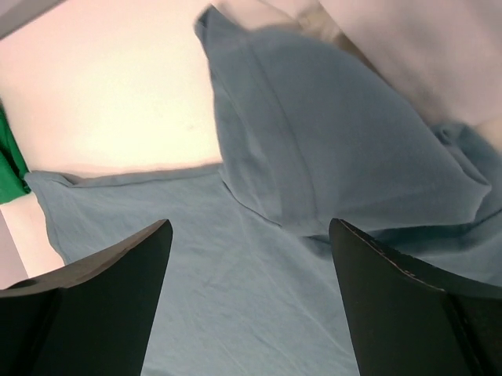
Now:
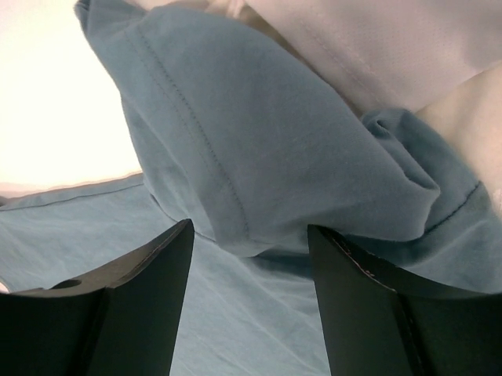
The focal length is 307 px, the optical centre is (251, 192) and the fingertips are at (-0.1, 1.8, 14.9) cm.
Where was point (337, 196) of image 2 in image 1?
[406, 185]
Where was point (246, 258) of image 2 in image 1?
[310, 240]
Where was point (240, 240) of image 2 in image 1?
[307, 222]
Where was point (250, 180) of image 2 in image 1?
[327, 171]
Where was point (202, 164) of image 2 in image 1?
[287, 156]
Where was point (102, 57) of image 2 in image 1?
[216, 64]
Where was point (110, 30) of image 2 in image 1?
[222, 43]
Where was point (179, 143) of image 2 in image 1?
[268, 138]
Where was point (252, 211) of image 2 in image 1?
[323, 197]
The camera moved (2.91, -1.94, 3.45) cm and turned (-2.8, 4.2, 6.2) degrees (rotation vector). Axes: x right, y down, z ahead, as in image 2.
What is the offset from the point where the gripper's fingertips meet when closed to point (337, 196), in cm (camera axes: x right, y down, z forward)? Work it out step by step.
Same point in image 1: (406, 185)
Lens distortion: small
Corrected for the turn = (406, 185) rotated by (2.8, -4.2, -6.2) degrees = (377, 155)
Disparity in y = 155 - 196 = -41 px
Pixels from centre = 155 - 192 = -37 px
Depth = (focal length * move down - pixels from centre * move ahead) / disparity = (307 * (-1.94) - (-37) * 3.45) / (-41) = (-595.58 - (-127.65)) / (-41) = -467.93 / (-41) = 11.4 cm
Right of the camera = (x - centre x) * depth / focal length = (337 - 251) * 11.4 / 307 = 3.2 cm
Down from the camera = (y - centre y) * depth / focal length = (196 - 192) * 11.4 / 307 = 0.1 cm
From the fingertips = (right, down, depth) - fingertips = (3.2, 0.1, 11.4) - (-0.1, 1.8, 14.9) = (3.3, -1.7, -3.5) cm
Is that point where the fingertips would close? no
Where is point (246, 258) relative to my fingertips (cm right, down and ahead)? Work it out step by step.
Same point in image 1: (310, 240)
Lens distortion: small
Corrected for the turn = (310, 240) rotated by (2.8, -4.2, -6.2) degrees = (291, 219)
Disparity in x = 291 - 246 = 45 px
Pixels from centre = 291 - 251 = 40 px
Depth = (focal length * move right - pixels from centre * move ahead) / disparity = (307 * 2.91 - 40 * 3.45) / 45 = (893.37 - 138) / 45 = 755.37 / 45 = 16.8 cm
Right of the camera = (x - centre x) * depth / focal length = (246 - 251) * 16.8 / 307 = -0.3 cm
Down from the camera = (y - centre y) * depth / focal length = (258 - 192) * 16.8 / 307 = 3.6 cm
From the fingertips = (right, down, depth) - fingertips = (-0.3, 3.6, 16.8) - (-0.1, 1.8, 14.9) = (-0.2, 1.8, 1.9) cm
Is that point where the fingertips would close? no
